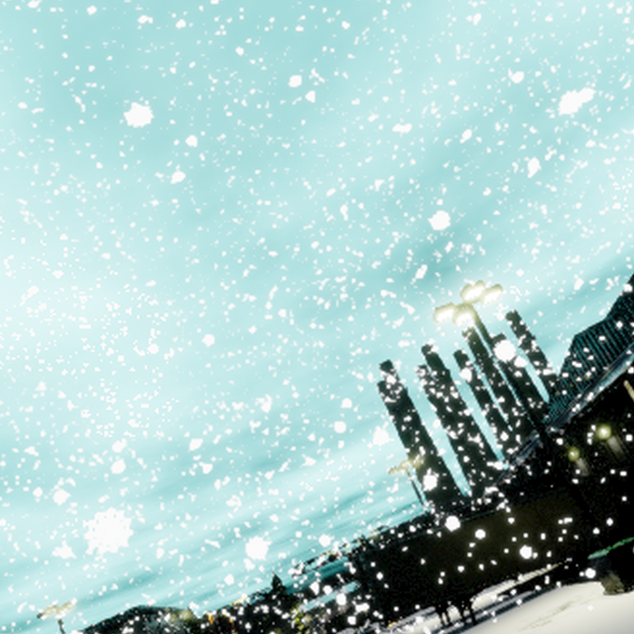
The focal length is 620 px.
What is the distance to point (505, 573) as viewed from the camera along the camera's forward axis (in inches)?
955

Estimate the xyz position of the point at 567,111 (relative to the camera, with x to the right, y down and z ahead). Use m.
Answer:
(1.33, -1.06, 3.32)

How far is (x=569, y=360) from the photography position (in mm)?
34470

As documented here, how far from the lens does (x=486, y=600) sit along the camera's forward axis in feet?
114

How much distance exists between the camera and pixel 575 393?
35.1 meters

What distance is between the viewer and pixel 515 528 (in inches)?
985

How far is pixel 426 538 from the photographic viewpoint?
25.0 metres

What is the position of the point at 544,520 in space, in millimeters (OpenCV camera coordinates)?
(9581, 8665, 25114)

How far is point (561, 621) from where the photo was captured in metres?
15.3

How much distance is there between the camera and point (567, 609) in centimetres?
1685

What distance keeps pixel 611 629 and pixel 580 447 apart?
26974 mm

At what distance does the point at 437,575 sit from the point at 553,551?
4.90 meters

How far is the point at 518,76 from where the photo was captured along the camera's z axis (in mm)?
6367

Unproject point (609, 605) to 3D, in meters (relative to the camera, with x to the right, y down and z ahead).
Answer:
(7.16, 7.09, 14.37)
